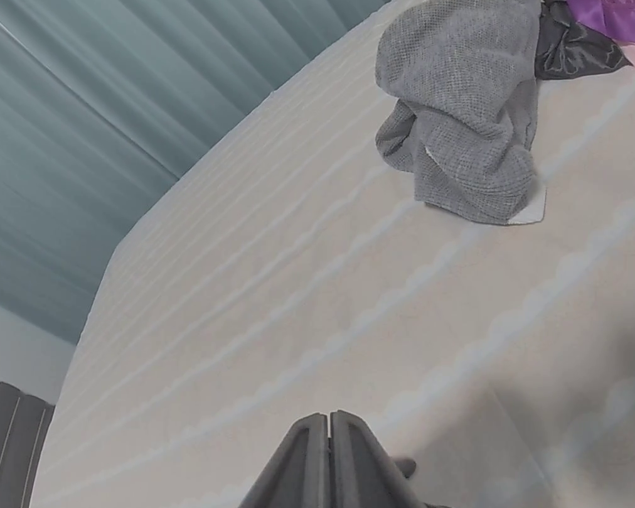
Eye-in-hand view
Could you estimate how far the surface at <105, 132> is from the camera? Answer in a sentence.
Relative to the camera, the surface at <105, 132> sits at a depth of 1222 millimeters.

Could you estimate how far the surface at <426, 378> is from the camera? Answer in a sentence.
Relative to the camera, the surface at <426, 378> sits at a depth of 199 millimeters.

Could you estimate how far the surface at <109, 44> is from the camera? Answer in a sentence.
Relative to the camera, the surface at <109, 44> sits at a depth of 1006 millimeters.

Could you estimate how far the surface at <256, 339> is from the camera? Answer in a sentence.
Relative to the camera, the surface at <256, 339> sits at a depth of 330 millimeters.

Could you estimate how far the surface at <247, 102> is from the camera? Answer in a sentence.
Relative to the camera, the surface at <247, 102> sits at a depth of 1282 millimeters.

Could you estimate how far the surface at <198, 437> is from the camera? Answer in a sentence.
Relative to the camera, the surface at <198, 437> sits at a depth of 299 millimeters.

